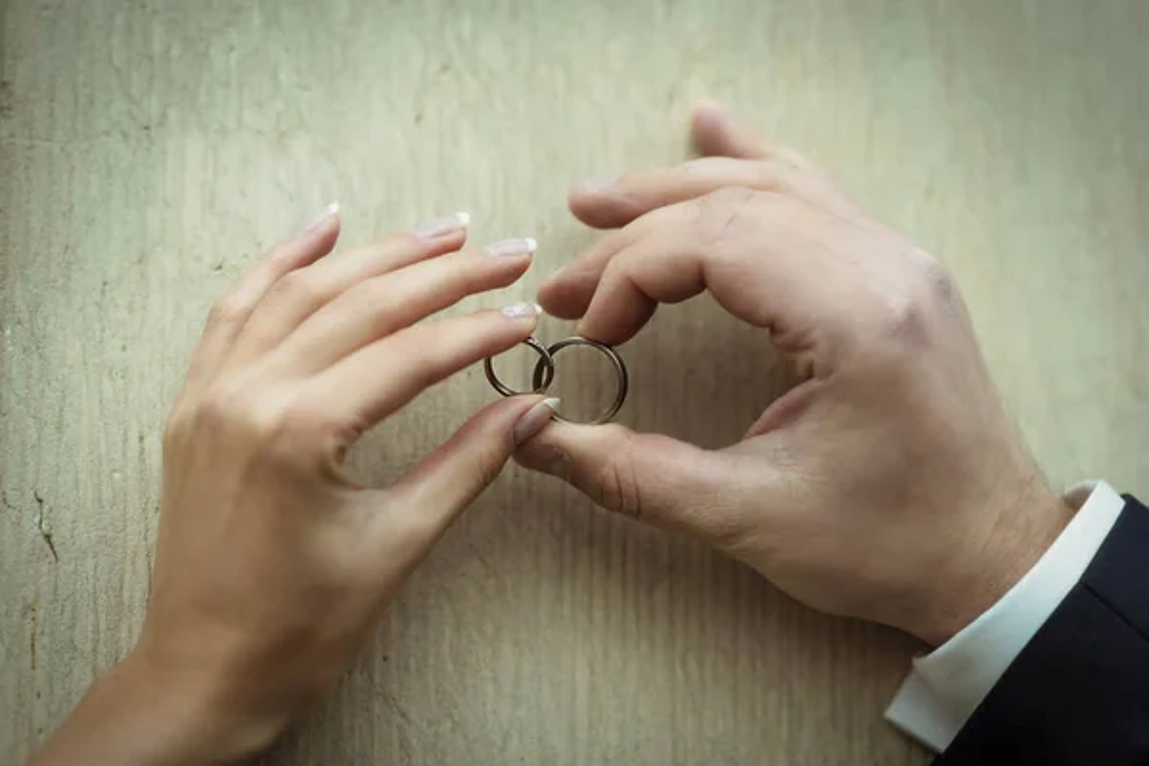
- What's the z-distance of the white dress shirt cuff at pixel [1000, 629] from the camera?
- 17.2 inches
